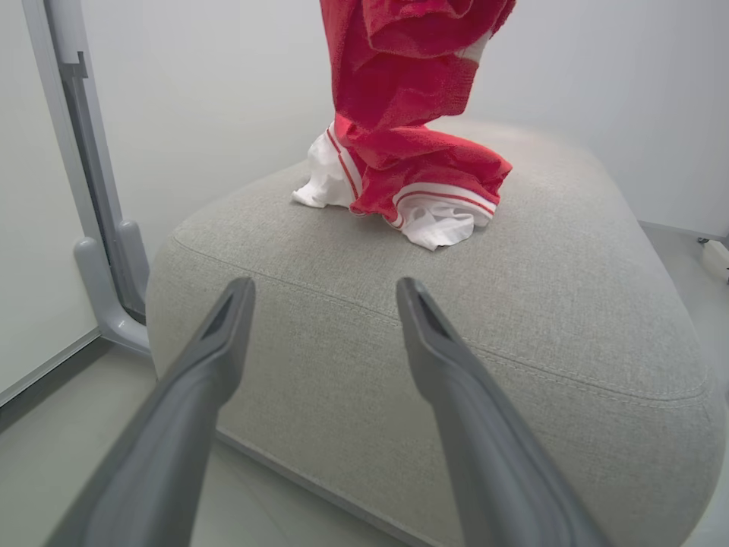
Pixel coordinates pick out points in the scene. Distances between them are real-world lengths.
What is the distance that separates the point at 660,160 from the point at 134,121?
1352 mm

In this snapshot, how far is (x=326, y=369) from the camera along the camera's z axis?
31.9 centimetres

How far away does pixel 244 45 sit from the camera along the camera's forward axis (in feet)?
2.473

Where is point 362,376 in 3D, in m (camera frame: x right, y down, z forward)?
(-0.002, 0.084, 0.307)

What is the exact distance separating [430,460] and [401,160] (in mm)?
263

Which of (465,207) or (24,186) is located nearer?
(465,207)

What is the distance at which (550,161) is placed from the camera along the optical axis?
2.133 ft

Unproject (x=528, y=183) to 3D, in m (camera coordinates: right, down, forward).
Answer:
(0.226, -0.124, 0.521)

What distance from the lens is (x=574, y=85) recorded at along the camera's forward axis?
1064 millimetres

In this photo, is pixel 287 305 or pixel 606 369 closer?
pixel 606 369

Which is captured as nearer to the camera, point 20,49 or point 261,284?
point 261,284

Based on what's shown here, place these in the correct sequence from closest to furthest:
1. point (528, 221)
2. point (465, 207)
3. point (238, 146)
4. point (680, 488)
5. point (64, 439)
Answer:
point (680, 488) → point (465, 207) → point (528, 221) → point (64, 439) → point (238, 146)

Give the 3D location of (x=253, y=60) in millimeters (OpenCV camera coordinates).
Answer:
(-248, -479, 795)

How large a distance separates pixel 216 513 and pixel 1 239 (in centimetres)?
45.1

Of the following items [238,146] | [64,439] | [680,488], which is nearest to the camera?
[680,488]

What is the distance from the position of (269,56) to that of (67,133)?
1.707 ft

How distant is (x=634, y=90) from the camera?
40.69 inches

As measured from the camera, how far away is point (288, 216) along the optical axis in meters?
0.397

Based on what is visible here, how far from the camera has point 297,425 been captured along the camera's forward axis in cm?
36.2

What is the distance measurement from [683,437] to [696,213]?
1231mm

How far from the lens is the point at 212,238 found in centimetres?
38.0

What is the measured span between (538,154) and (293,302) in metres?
0.568

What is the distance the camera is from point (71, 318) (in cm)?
55.7
